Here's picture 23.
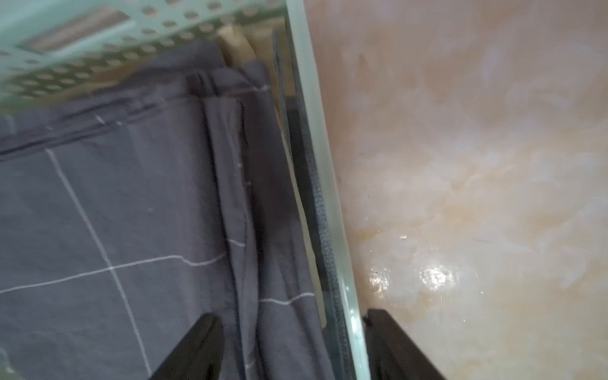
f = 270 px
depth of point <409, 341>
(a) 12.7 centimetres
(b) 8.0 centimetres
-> b
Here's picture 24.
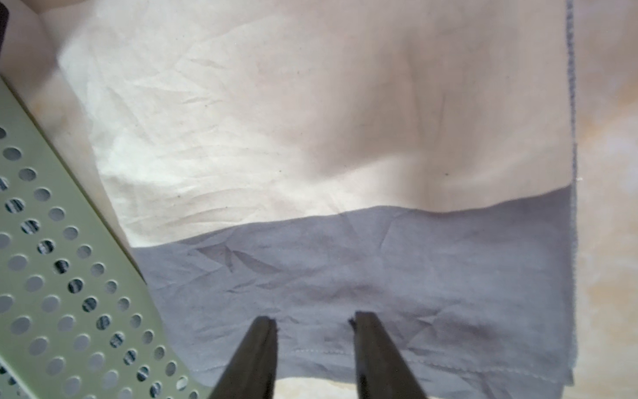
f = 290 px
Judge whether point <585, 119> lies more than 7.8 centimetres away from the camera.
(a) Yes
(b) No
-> a
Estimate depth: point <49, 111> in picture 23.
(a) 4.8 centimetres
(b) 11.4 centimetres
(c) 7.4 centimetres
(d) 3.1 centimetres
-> b
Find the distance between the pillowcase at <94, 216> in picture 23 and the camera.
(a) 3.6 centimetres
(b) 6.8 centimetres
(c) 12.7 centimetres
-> c
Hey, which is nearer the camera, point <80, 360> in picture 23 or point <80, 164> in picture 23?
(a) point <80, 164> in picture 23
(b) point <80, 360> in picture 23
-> a
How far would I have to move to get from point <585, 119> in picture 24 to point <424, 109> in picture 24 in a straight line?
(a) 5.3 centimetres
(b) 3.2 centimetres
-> a
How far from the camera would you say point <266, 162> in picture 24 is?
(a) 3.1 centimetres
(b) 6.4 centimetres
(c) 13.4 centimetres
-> c
